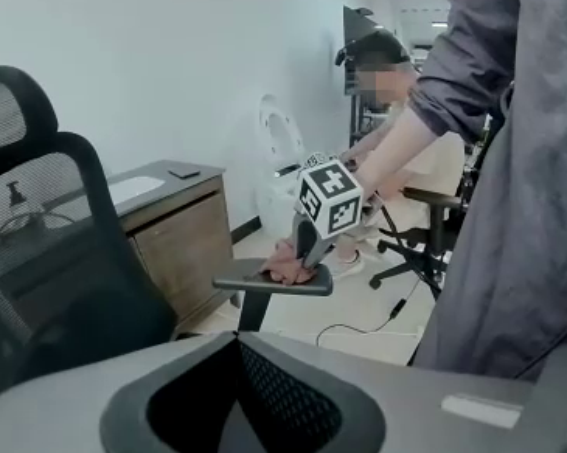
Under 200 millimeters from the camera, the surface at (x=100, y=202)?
No.
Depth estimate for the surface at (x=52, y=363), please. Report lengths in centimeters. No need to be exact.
About 22 centimeters.
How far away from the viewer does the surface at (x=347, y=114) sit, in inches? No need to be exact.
Around 97 inches.
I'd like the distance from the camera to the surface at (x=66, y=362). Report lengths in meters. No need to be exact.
Looks like 0.25 meters.
